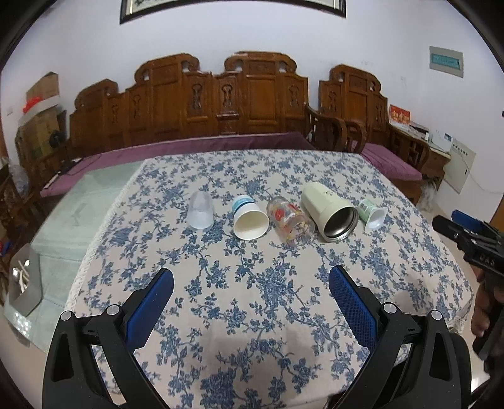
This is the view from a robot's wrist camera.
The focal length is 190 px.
With respect to the image's vertical axis, is the white paper cup seen at (251, 222) displaced down or up from the blue floral cloth seen at (251, 328)? -> Up.
Does the frosted plastic cup seen at (200, 212) need to move down or up in the image so that it reaches the blue floral cloth seen at (251, 328)? -> Down.
Does the white paper cup seen at (251, 222) lie farther from the camera than the blue floral cloth seen at (251, 328), or closer to it? -> Farther.
